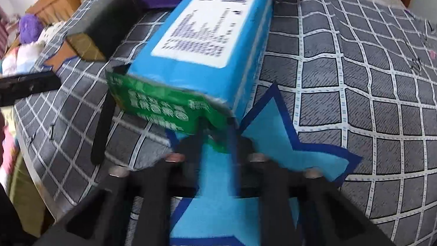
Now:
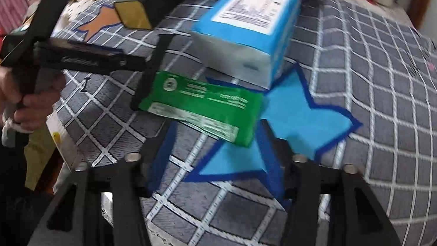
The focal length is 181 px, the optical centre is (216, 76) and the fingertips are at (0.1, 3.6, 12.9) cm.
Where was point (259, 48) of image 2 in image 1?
[210, 92]
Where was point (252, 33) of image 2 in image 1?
[200, 68]
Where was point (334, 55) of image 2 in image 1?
[322, 67]
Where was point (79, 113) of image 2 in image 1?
[50, 165]
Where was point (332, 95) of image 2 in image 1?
[322, 129]
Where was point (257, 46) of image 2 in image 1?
[207, 90]
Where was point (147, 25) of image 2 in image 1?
[101, 56]
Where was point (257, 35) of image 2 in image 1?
[207, 70]
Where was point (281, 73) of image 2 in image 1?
[255, 103]
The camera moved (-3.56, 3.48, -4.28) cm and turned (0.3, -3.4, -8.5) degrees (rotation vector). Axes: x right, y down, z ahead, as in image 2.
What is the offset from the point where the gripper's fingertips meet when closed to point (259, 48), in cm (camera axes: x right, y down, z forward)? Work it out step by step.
Match in image 1: (210, 92)
Lens distortion: small
With the camera's turn undone = (210, 92) rotated by (-0.3, 3.4, 8.5) degrees = (218, 93)
Disparity in y = 93 - 48 = 45 px
Pixels from centre = 93 - 76 = 17 px
Depth = (focal length * move down - pixels from centre * move ahead) / disparity = (181 * 3.48 - 17 * (-4.28)) / 45 = (629.88 - (-72.76)) / 45 = 702.64 / 45 = 15.6 cm
Right of the camera = (x - centre x) * depth / focal length = (259 - 216) * 15.6 / 181 = 3.7 cm
Down from the camera = (y - centre y) * depth / focal length = (48 - 76) * 15.6 / 181 = -2.4 cm
Offset = (right, down, depth) - fingertips = (3.7, -2.4, 15.6) - (0.1, 3.6, 12.9) = (3.6, -6.0, 2.7) cm
Is that point where the fingertips would close? no
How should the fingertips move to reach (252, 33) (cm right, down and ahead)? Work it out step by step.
Match in image 1: (200, 68)
Lens distortion: small
With the camera's turn undone = (200, 68) rotated by (-0.3, 3.4, 8.5) degrees = (212, 67)
Disparity in x = 212 - 252 = -40 px
Pixels from centre = 212 - 216 = -4 px
Depth = (focal length * move right - pixels from centre * move ahead) / disparity = (181 * (-3.56) - (-4) * (-4.28)) / (-40) = (-644.36 - 17.12) / (-40) = -661.48 / (-40) = 16.5 cm
Right of the camera: about 3.4 cm
Down from the camera: about -4.1 cm
Offset = (right, down, depth) - fingertips = (3.4, -4.1, 16.5) - (0.1, 3.6, 12.9) = (3.3, -7.7, 3.6) cm
Is that point where the fingertips would close? no
